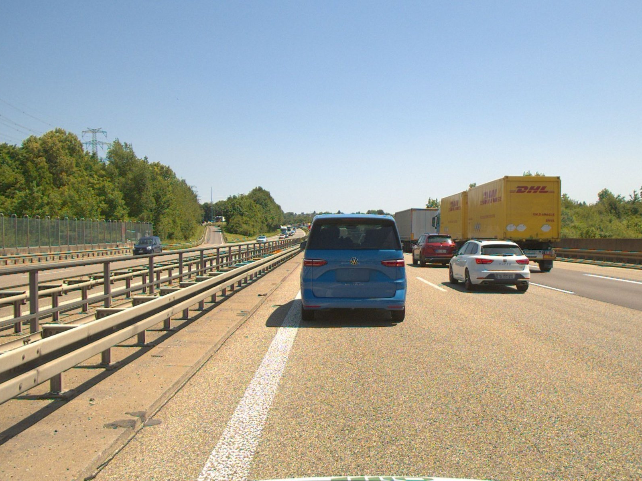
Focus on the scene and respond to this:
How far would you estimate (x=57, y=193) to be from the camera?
7771 centimetres

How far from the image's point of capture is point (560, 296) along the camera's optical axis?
1635 centimetres

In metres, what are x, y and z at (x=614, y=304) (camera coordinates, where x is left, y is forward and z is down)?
(-6.78, 14.68, 1.40)

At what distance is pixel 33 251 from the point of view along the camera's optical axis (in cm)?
5336

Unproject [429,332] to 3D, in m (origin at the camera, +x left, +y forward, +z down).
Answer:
(-1.73, 10.28, 1.40)

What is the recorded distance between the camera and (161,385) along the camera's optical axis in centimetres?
630

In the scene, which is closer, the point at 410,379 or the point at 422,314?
the point at 410,379

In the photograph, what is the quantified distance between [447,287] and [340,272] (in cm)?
893

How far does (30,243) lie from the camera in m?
53.1

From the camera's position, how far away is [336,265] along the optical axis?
1084cm

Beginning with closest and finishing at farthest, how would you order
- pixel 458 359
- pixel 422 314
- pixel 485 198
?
1. pixel 458 359
2. pixel 422 314
3. pixel 485 198

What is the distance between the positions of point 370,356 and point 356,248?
2.92 m

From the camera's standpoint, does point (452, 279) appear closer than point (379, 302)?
No

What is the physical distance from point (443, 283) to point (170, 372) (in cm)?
1467

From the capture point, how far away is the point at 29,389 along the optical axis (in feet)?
14.8

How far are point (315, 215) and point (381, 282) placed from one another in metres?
1.71

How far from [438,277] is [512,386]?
56.0 ft

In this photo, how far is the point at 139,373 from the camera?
6.76 m

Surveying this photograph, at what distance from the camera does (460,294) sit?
664 inches

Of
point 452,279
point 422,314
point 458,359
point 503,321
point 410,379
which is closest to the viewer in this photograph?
point 410,379

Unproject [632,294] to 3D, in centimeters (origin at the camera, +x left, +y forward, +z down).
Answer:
(-842, 1719, 138)

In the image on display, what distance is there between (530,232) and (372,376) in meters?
22.7

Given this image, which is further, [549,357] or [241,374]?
[549,357]
